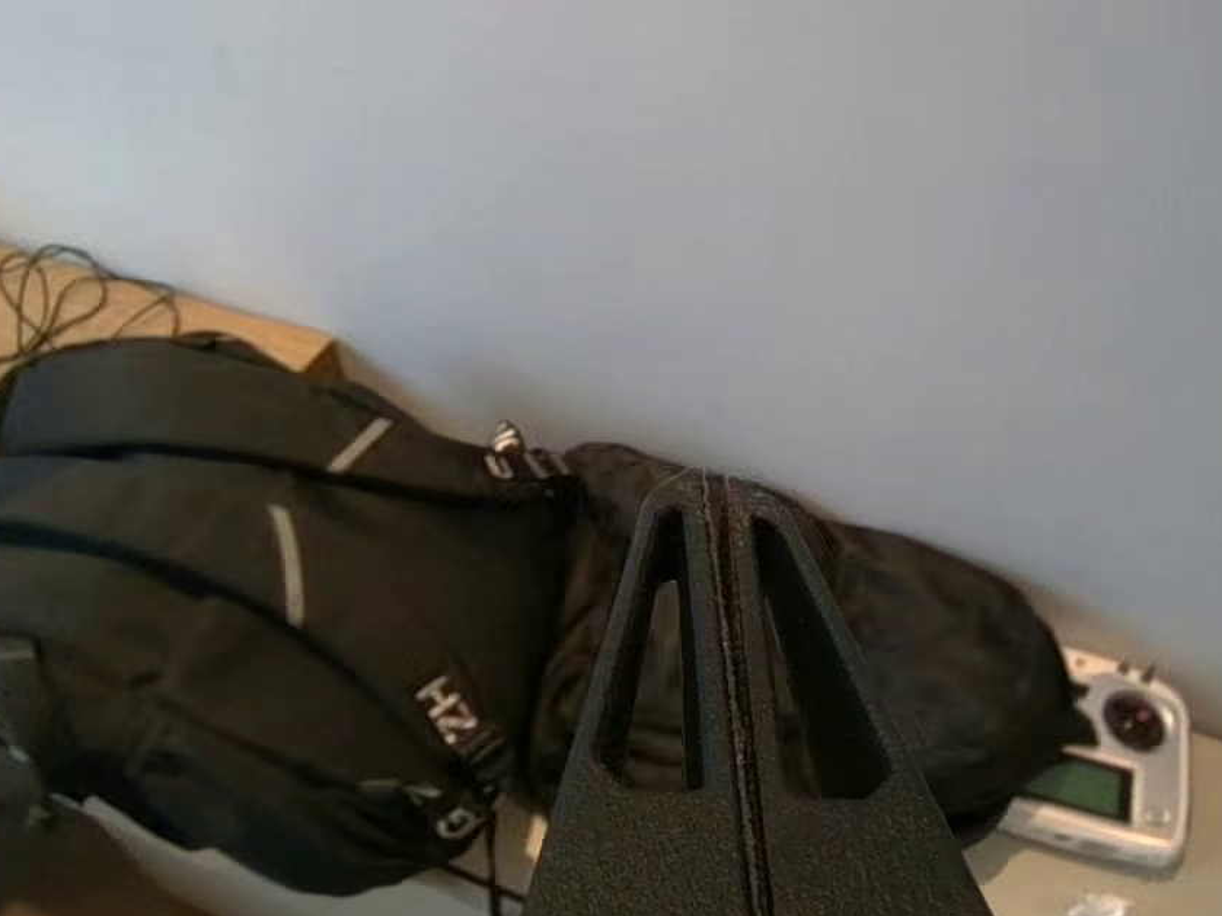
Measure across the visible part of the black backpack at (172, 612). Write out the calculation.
Physical size ≈ 30.5 cm
Edges: (104, 798), (266, 358)
Apparent size = √((266 - 104)² + (798 - 358)²) = 469 px
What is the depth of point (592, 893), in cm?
7.4
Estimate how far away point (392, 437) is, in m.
0.65
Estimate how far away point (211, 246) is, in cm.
81.5
